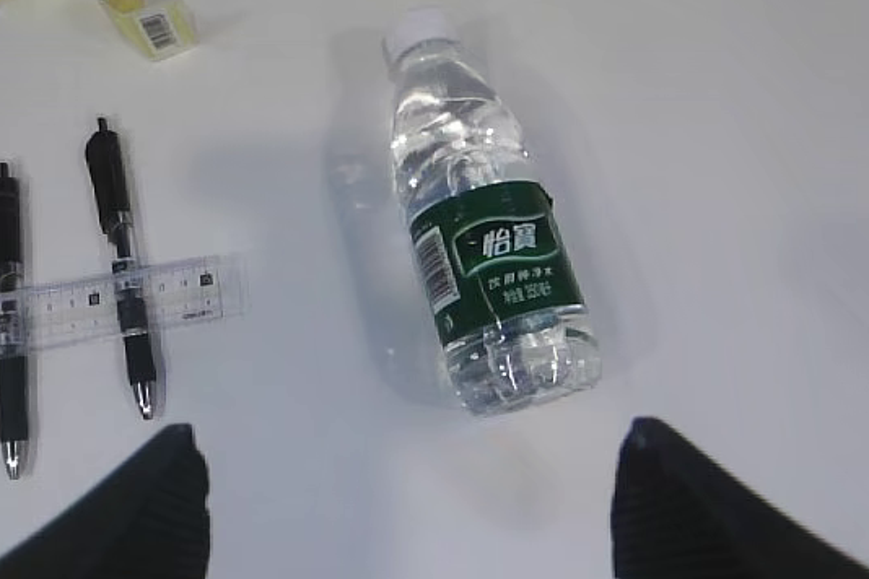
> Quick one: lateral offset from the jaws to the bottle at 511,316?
4.3 centimeters right
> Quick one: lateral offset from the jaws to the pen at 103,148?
13.6 centimeters left
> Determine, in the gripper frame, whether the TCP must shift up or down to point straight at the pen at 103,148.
down
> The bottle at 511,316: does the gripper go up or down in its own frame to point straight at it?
down
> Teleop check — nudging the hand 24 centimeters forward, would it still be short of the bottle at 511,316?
no
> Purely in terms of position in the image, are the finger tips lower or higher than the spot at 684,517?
higher
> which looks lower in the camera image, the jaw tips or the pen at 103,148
the jaw tips
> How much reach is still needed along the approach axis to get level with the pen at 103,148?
roughly 27.2 centimeters
